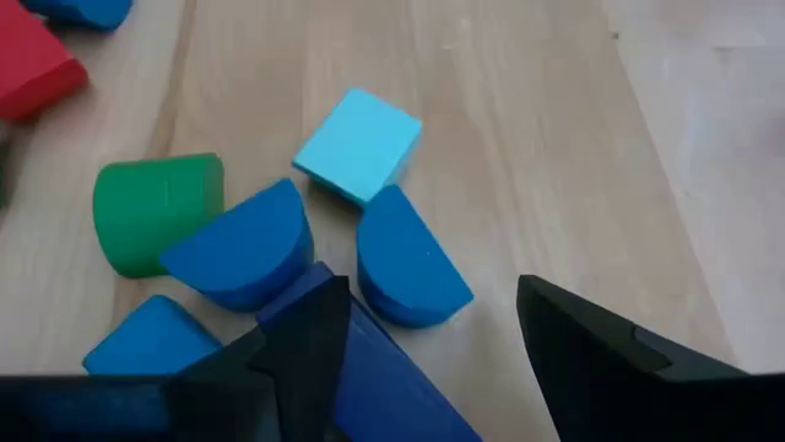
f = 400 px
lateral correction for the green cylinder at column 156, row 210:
Left
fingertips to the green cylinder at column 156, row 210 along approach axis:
14 mm
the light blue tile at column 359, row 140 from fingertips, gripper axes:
22 mm left, 35 mm up, 37 mm forward
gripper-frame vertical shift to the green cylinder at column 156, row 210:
18 mm up
